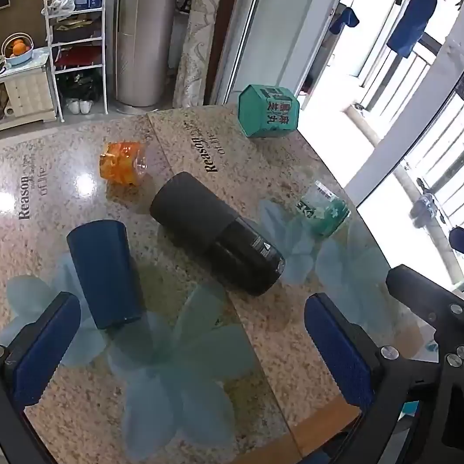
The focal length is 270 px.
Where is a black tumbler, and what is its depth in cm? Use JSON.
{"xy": [239, 256], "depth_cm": 30.6}
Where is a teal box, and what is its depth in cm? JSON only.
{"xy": [268, 111], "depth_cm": 45.3}
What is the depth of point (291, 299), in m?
0.354
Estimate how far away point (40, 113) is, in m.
1.406
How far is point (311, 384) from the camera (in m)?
0.289
